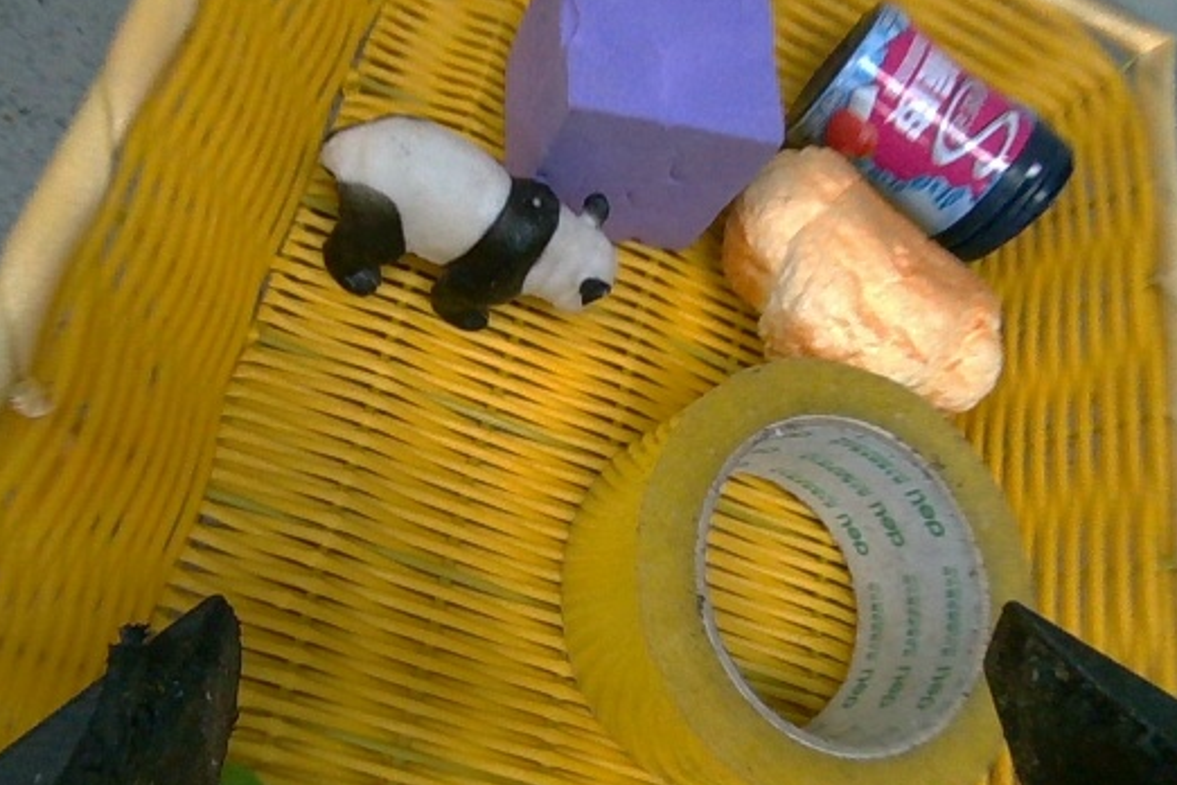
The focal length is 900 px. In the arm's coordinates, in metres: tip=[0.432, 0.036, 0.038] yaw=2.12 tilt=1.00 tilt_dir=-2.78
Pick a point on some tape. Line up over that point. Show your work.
Tape: pixel (916, 513)
Where the gripper would land: (396, 772)
Error right in the image ≈ 0.124 m
Error up in the image ≈ 0.066 m
Image right, in the arm's axes = (cos(yaw), sin(yaw)) = (cos(2.12), sin(2.12)) = (-0.522, 0.853)
Image up, in the arm's axes = (-sin(yaw), cos(yaw)) = (-0.853, -0.522)
Move = error right × image right + error up × image up = 0.124 × (-0.522, 0.853) + 0.066 × (-0.853, -0.522) = (-0.121, 0.071) m
New position = tip + move = (0.432, 0.036) + (-0.121, 0.071) = (0.311, 0.107) m
Length of the move = √((-0.121)² + 0.071²) = 0.140 m
Lined up before the move (within 0.02 m)? 0.140 ≥ 0.02, so no
